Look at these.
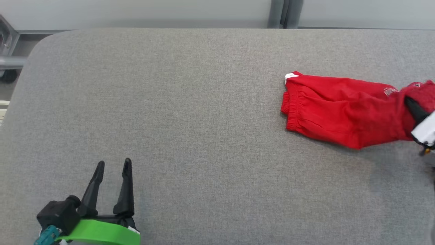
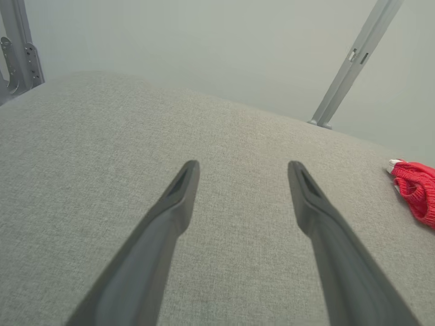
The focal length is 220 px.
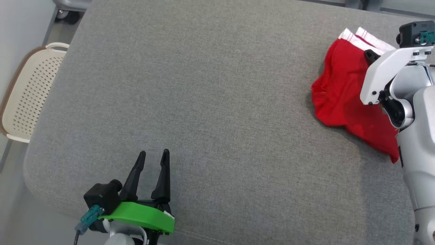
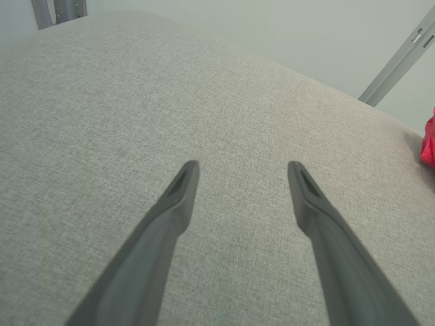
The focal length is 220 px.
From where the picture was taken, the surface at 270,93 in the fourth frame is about 28.6 cm away.
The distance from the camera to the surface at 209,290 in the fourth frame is 13.8 cm.
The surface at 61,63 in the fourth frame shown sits 23.1 cm from the camera.
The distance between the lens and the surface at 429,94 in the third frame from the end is 65.6 cm.
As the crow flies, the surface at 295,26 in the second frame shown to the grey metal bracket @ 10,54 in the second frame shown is 87.7 cm.
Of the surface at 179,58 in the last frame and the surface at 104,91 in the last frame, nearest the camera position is the surface at 104,91 in the last frame.
